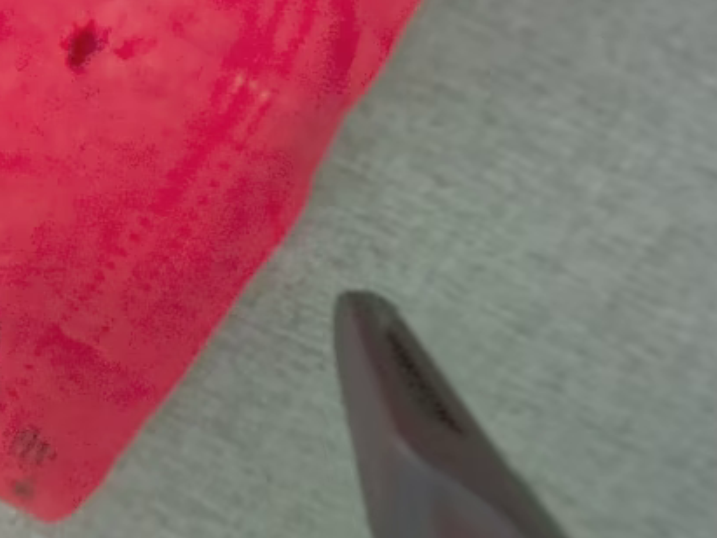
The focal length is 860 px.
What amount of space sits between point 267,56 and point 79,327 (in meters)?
0.047

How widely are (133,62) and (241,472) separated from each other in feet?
0.211

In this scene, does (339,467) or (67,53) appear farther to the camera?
(339,467)

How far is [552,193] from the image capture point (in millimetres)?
126

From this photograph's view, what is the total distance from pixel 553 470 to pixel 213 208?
2.57 inches

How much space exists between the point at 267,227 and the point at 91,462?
45mm

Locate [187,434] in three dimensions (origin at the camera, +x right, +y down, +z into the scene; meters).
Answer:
(-0.026, 0.025, 0.129)

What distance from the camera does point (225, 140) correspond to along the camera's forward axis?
0.375 ft

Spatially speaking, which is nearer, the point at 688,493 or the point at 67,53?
the point at 67,53

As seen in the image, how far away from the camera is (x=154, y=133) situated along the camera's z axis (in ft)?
0.371

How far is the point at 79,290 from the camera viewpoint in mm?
118

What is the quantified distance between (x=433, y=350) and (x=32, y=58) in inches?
2.77

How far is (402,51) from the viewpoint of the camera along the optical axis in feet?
0.387

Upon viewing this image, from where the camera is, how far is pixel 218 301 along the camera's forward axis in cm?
12.2

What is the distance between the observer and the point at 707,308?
0.134 m

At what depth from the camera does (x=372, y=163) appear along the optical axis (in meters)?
0.121

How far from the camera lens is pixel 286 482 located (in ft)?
0.439

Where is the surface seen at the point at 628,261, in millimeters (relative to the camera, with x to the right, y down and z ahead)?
(36, -1, 130)

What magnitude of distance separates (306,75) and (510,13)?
0.028 m

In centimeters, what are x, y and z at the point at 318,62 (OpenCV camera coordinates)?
(-0.5, -2.7, 11.3)
